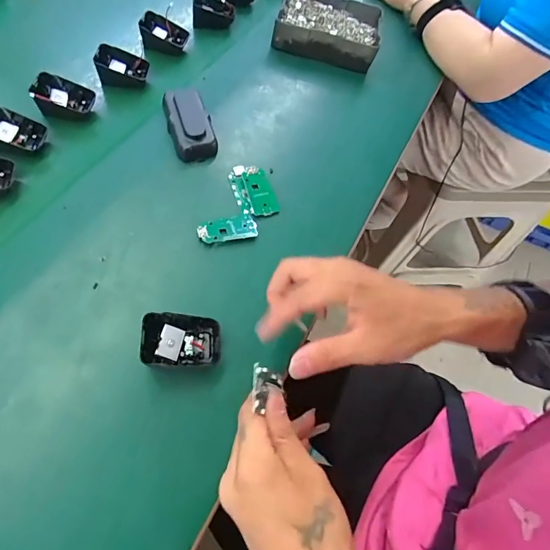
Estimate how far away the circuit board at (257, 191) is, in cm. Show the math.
Edge pixels: (243, 165), (263, 217)
Actual span: about 6.5 cm
Span in pixels = sqrt((263 - 243)^2 + (217 - 165)^2) = 56 px
Focal length: about 390 px
Distance from the camera = focal length * actual span / span in pixels = 390 * 6.5 / 56 = 45.3 cm
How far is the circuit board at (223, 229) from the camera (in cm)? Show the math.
Edge pixels: (197, 233), (257, 224)
Actual span: about 6.6 cm
Span in pixels = sqrt((257 - 197)^2 + (233 - 224)^2) = 61 px
Distance from the camera = focal length * actual span / span in pixels = 390 * 6.6 / 61 = 42.2 cm
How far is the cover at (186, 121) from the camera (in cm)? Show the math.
Edge pixels: (178, 89), (200, 162)
Actual span: about 9.4 cm
Span in pixels = sqrt((200 - 178)^2 + (162 - 89)^2) = 76 px
Distance from the camera = focal length * actual span / span in pixels = 390 * 9.4 / 76 = 48.2 cm
